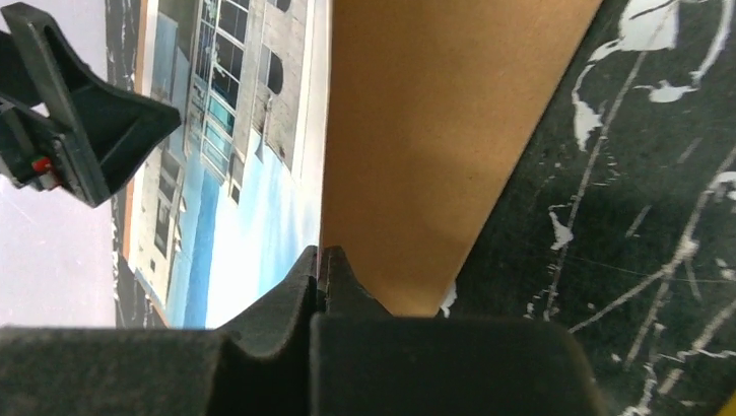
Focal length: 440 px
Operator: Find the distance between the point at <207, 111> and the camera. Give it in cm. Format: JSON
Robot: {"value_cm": 26.4}
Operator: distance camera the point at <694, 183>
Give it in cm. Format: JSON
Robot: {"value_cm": 11.3}
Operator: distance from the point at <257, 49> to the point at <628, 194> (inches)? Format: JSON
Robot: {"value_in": 6.9}
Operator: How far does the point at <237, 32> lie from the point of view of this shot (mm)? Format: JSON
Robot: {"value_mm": 229}
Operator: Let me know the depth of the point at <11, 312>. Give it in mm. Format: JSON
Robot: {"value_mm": 438}
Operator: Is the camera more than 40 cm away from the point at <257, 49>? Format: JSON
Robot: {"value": false}
